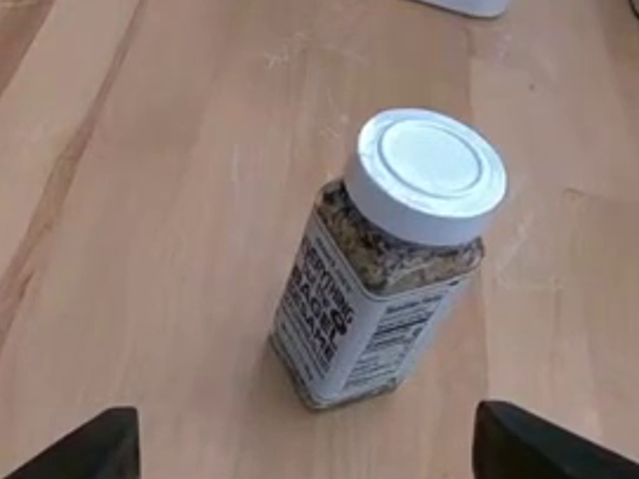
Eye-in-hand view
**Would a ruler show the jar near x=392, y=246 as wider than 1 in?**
Yes.

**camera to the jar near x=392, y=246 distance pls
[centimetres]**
Approx. 21.9 cm.

